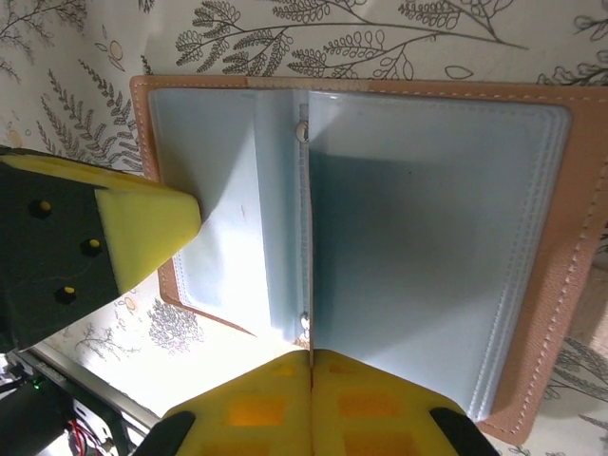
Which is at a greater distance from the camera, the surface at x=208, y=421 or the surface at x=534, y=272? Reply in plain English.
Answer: Checking the surface at x=208, y=421 against the surface at x=534, y=272, the farther from the camera turns out to be the surface at x=534, y=272.
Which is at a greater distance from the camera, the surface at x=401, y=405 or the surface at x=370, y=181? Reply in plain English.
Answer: Checking the surface at x=401, y=405 against the surface at x=370, y=181, the farther from the camera turns out to be the surface at x=370, y=181.
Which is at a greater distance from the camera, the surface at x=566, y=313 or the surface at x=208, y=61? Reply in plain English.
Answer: Checking the surface at x=566, y=313 against the surface at x=208, y=61, the farther from the camera turns out to be the surface at x=208, y=61.
